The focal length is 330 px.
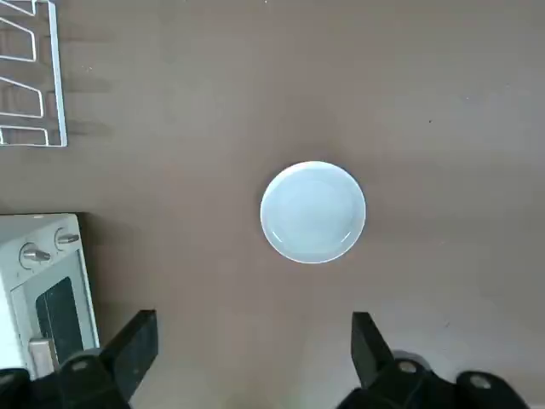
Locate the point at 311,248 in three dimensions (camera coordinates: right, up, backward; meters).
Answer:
(0.069, -0.073, -0.616)

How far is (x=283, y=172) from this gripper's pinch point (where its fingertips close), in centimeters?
43.5

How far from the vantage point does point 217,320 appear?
2.154 ft

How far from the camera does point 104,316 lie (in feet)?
2.151

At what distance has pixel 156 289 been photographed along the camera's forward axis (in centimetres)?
64.2

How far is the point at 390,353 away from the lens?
0.360 feet

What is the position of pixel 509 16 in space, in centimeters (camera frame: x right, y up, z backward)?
(38.1, 31.1, -53.0)

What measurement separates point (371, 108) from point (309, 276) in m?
0.325

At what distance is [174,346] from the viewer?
67.0 centimetres

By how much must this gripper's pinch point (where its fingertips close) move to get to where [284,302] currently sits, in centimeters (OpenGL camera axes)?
(2.9, -13.3, -49.1)

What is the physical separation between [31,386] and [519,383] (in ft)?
2.902

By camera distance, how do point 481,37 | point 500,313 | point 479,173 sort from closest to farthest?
point 481,37 → point 479,173 → point 500,313

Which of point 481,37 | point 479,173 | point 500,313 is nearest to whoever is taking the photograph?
point 481,37

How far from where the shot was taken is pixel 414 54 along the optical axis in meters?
0.544

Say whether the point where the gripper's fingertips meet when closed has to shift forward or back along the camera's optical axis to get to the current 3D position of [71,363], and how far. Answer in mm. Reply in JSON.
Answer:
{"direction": "back", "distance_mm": 60}

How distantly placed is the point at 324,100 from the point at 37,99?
49.4 centimetres

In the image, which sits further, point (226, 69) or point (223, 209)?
point (223, 209)

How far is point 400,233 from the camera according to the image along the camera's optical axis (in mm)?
614

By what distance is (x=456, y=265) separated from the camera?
0.627 m

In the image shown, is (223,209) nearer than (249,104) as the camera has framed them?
No

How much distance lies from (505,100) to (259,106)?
0.421 meters

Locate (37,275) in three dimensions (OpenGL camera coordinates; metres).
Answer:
(-0.345, -0.097, -0.478)

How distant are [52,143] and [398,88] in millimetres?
607

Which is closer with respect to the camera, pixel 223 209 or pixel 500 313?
pixel 223 209

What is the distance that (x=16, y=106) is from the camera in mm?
565

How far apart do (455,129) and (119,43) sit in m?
0.588

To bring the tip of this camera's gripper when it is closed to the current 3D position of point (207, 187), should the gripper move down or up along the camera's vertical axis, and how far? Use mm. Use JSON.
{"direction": "up", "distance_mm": 89}
